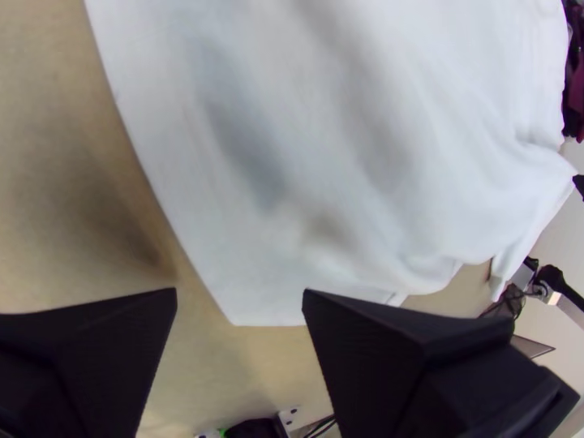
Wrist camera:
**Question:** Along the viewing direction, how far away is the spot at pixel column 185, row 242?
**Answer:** Approx. 110 mm.

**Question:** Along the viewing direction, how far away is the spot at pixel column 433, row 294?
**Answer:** Approx. 261 mm.

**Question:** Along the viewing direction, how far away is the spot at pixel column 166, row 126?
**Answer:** Approx. 86 mm.

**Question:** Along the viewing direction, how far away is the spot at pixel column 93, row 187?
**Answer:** Approx. 82 mm.

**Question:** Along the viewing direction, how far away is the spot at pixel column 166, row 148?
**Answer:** Approx. 90 mm.

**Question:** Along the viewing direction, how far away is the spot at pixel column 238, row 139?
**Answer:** Approx. 101 mm.

